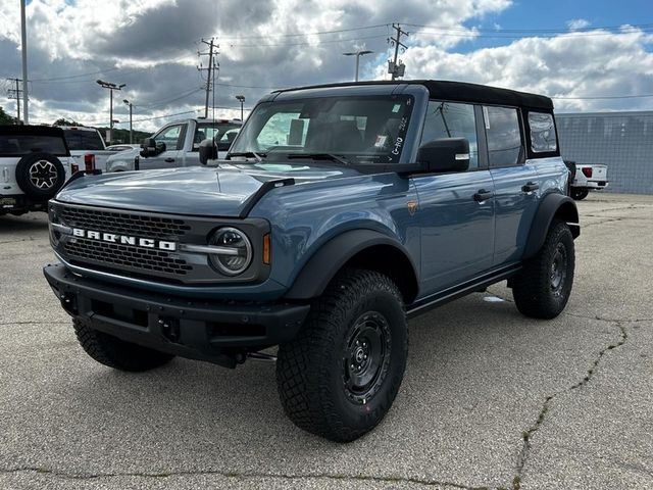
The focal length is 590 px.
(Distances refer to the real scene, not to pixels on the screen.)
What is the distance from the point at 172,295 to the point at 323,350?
738 mm

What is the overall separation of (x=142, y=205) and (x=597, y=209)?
17.1 meters

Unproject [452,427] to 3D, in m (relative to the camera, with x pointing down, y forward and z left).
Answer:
(0.97, 3.13, -0.67)

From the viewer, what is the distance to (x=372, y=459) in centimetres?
280

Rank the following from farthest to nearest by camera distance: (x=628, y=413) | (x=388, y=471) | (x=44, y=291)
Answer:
(x=44, y=291), (x=628, y=413), (x=388, y=471)

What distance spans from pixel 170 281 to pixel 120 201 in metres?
0.49

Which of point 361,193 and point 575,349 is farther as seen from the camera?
point 575,349

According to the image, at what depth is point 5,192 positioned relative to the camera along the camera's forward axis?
931 centimetres

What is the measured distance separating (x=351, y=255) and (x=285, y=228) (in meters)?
0.38

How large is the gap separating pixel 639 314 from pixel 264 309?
14.0ft

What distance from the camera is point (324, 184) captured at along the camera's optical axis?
2.90 meters

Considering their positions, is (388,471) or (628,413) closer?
(388,471)

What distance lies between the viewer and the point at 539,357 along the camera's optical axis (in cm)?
421

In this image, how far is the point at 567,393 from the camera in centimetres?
358

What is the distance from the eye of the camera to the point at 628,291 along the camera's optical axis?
6.34 metres

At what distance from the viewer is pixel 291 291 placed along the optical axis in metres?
2.59

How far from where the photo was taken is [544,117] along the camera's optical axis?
17.4 feet

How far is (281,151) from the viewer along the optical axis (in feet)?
12.9

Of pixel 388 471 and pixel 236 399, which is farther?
pixel 236 399

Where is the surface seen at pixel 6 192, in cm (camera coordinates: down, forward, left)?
(-84, 932, 509)

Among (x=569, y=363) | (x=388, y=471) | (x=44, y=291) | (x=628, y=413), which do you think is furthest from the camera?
(x=44, y=291)

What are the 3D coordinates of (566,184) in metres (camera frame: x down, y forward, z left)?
(-0.56, 5.40, -2.21)

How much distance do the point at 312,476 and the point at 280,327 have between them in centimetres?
73
